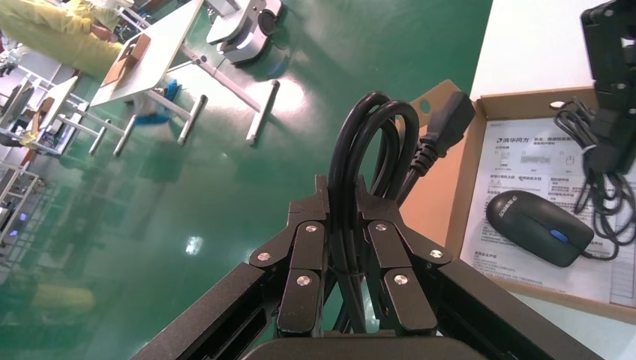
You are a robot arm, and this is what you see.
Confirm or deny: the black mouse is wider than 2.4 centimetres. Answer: Yes
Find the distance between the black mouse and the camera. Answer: 35.4 centimetres
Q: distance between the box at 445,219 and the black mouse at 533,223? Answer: 9.8 centimetres
